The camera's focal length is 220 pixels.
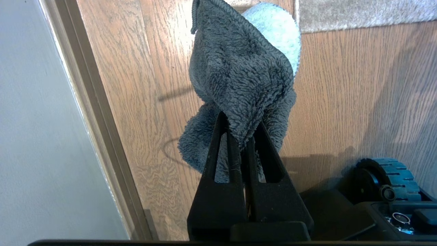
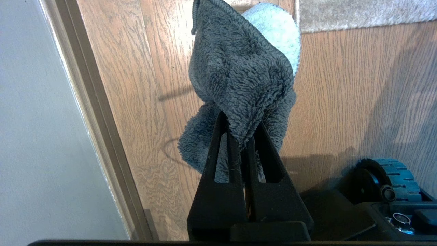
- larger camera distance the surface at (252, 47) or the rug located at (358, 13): The rug located at (358, 13).
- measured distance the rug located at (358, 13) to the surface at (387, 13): 50 mm.
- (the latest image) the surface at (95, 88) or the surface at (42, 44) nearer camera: The surface at (42, 44).
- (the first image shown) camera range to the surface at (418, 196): 413 mm.
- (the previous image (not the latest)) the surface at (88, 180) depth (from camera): 433 mm.
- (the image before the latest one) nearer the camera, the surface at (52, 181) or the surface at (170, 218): The surface at (52, 181).
